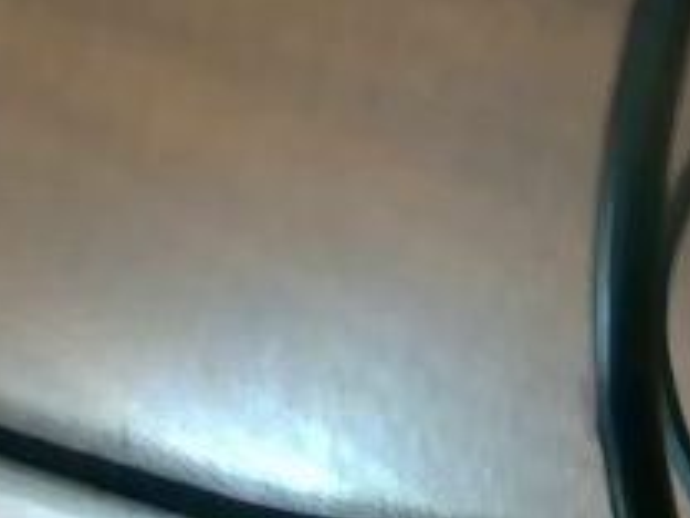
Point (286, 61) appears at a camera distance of 342mm.
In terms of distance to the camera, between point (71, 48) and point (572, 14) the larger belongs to point (71, 48).
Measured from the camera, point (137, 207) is 392mm away.
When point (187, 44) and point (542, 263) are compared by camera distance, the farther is point (187, 44).
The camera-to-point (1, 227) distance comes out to 457mm.
